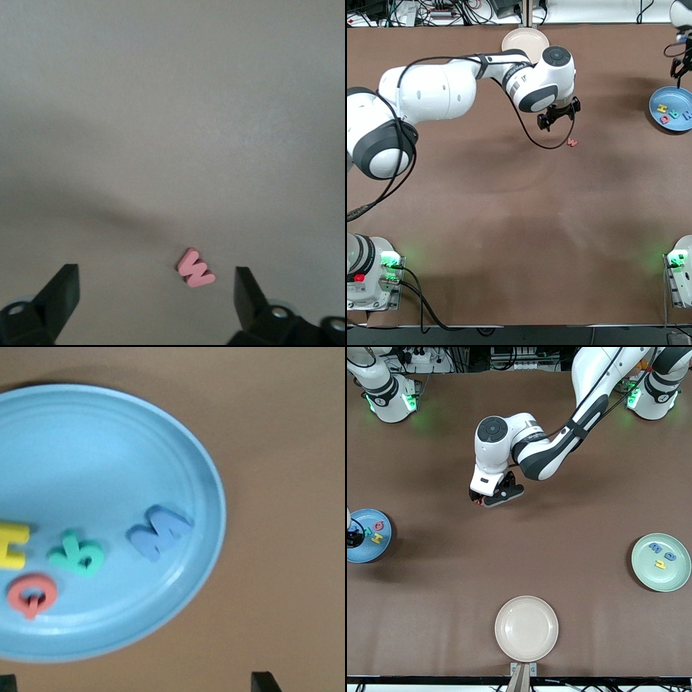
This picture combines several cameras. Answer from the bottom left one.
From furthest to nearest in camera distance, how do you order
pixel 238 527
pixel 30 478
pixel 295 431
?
pixel 238 527 > pixel 295 431 > pixel 30 478

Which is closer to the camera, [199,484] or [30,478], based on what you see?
[30,478]

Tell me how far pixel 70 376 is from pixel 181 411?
6.8 cm

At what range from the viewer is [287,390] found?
0.835 feet

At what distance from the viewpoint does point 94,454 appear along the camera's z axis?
9.14 inches

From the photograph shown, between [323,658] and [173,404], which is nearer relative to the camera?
[173,404]

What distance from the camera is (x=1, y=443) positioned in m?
0.21

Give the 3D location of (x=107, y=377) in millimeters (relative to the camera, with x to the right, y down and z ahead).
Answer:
(-36, -77, 216)

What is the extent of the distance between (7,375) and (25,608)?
0.15 meters

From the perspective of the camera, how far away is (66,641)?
28.9 centimetres

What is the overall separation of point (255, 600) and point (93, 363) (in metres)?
0.24

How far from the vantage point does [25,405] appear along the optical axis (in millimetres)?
198

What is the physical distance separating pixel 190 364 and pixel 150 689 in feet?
0.98

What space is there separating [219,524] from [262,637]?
0.594 ft

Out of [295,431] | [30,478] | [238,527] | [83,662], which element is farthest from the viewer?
[83,662]

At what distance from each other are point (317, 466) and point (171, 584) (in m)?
0.14

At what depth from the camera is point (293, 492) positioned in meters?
0.30

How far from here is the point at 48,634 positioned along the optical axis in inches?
11.23

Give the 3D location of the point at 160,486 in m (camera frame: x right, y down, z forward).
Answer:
(-0.008, -0.021, 0.256)

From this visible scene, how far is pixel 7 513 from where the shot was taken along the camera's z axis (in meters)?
0.23

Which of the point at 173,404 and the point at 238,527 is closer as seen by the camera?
the point at 173,404

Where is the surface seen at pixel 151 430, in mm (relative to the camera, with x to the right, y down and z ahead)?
(-12, -51, 228)

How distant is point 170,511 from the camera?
26.7cm
